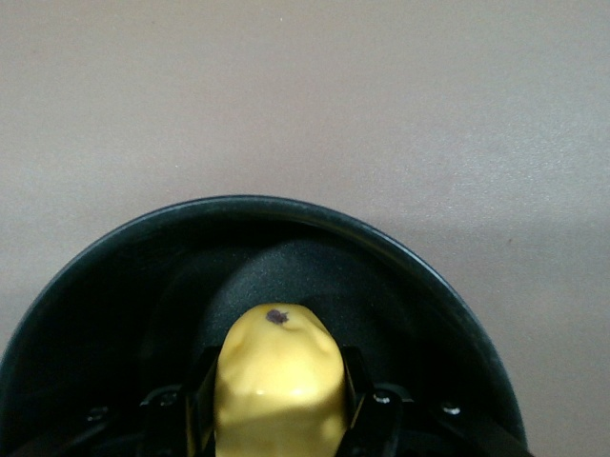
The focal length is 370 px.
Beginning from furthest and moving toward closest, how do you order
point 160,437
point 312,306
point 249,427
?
point 312,306
point 249,427
point 160,437

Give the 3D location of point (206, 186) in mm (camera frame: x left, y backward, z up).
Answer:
(55, -201, 24)

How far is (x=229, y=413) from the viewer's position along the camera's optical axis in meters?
0.116

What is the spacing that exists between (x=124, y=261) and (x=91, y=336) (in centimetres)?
4.2

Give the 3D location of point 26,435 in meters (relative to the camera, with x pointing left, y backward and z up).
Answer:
(0.099, -0.129, -0.073)

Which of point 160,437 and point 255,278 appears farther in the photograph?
point 255,278

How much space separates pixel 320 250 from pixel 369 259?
25 mm

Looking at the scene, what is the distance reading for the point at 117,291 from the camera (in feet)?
0.507

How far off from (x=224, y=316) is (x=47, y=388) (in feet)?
0.266

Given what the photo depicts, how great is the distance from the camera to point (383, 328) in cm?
18.7

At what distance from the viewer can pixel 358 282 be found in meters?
0.188

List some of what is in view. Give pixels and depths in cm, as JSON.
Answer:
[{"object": "potato", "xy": [280, 382], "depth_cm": 11.4}]

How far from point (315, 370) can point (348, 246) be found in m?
0.078

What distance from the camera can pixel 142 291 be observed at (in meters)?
0.178

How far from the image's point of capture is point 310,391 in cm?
11.4

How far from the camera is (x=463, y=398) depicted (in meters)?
0.129

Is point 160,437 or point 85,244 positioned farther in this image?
point 85,244

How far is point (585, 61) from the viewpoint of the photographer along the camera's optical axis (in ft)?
0.619
